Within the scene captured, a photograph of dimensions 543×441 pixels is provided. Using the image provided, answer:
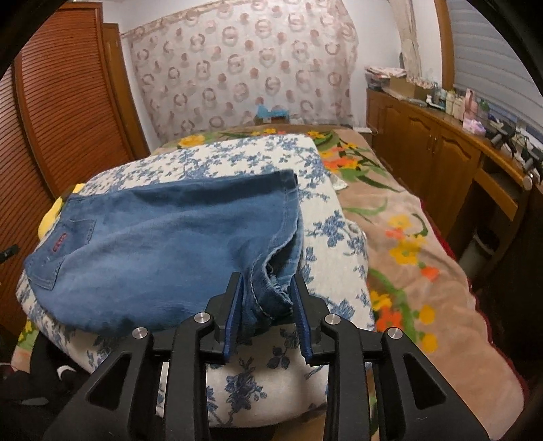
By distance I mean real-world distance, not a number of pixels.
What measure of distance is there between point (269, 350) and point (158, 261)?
0.424 feet

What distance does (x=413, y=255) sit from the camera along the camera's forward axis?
1.455ft

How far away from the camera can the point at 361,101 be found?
1720 mm

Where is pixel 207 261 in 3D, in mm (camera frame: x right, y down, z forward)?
(-53, 34, 184)

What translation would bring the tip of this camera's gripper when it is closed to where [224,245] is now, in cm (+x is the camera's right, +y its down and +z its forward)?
(-4.1, -1.7, 7.0)

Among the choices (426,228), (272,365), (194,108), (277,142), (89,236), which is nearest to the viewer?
(272,365)

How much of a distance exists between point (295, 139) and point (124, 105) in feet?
7.079

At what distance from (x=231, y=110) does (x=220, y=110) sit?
12.1 centimetres

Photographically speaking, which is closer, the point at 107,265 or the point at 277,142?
the point at 107,265

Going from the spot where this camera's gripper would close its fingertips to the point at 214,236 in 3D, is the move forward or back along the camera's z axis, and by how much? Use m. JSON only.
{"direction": "forward", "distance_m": 0.079}

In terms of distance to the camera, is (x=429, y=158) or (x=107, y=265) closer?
(x=107, y=265)

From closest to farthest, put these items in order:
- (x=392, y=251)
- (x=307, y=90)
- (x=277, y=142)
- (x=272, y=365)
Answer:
(x=272, y=365) → (x=277, y=142) → (x=392, y=251) → (x=307, y=90)

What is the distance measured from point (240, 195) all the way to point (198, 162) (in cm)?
20.9

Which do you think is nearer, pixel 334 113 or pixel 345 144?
pixel 345 144

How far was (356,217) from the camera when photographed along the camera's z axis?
22.99 inches

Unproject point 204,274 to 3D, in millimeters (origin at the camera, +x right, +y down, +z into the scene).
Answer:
(-53, 44, 173)

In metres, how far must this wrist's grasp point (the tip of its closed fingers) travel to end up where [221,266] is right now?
0.064

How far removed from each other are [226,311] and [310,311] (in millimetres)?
36

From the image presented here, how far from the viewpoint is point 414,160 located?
1136mm

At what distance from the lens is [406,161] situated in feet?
4.124

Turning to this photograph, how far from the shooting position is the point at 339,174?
2.588ft

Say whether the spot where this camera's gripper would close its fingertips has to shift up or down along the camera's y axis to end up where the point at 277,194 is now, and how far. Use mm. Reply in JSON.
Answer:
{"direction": "up", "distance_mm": 72}

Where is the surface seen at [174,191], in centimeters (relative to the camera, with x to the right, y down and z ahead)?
(-12.0, -4.4, 25.7)

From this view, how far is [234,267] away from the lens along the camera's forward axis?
178 mm

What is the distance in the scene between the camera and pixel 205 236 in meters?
0.208

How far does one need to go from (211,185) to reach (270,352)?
7.77 inches

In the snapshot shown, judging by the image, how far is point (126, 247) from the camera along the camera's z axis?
0.192 m
